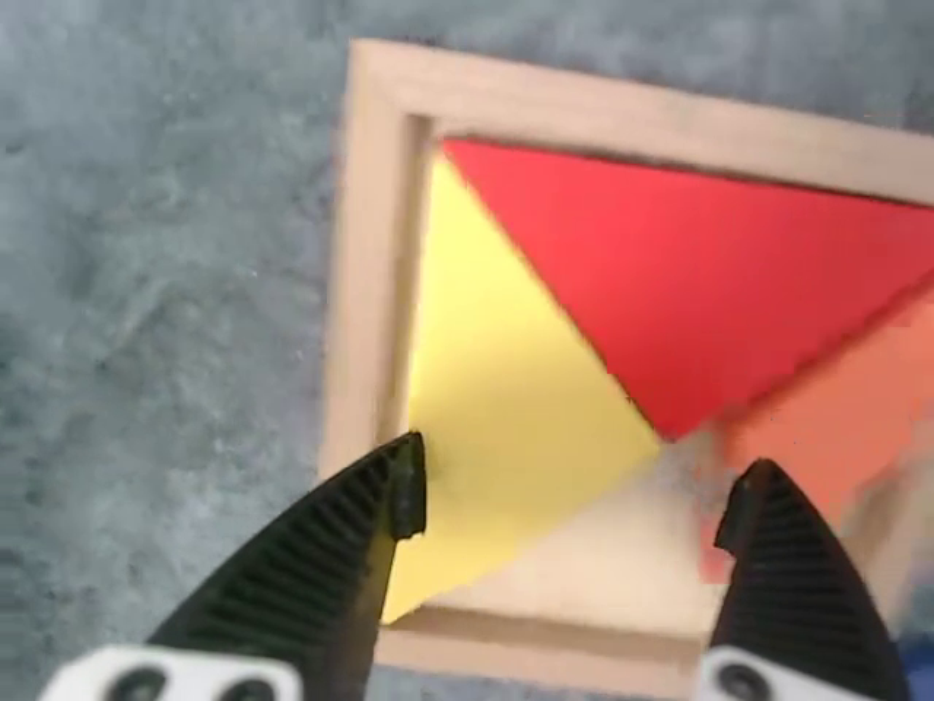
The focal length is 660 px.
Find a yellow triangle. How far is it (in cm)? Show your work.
Location: (530, 427)
Edge pixels: (409, 388), (636, 411)
Size in the image = √((636 − 409)² + (411 − 388)²) = 228 px
True size ≈ 4.5 cm
Distance from the camera = focal length × true size ÷ size in the image = 660 × 4.5 ÷ 228 = 13.0 cm
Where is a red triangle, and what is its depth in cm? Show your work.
Location: (705, 285)
Edge pixels: (657, 430), (694, 172)
Size in the image = √((694 − 657)² + (430 − 172)²) = 261 px
True size ≈ 4.9 cm
Distance from the camera = focal length × true size ÷ size in the image = 660 × 4.9 ÷ 261 = 12.4 cm
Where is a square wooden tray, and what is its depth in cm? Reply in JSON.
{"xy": [413, 95], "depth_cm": 11.0}
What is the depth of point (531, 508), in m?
0.14
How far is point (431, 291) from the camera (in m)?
0.12
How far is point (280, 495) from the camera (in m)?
0.15
